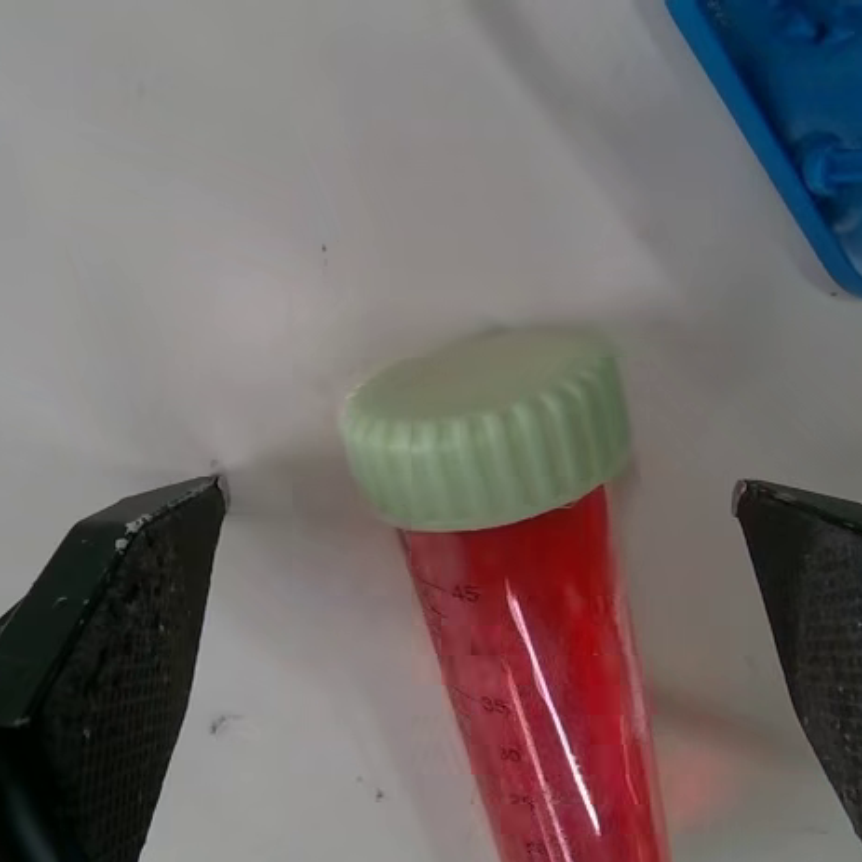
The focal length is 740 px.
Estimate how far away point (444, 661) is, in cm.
10.1
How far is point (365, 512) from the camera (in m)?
0.106
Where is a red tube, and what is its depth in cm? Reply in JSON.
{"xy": [525, 606], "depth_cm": 9.1}
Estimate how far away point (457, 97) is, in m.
0.091
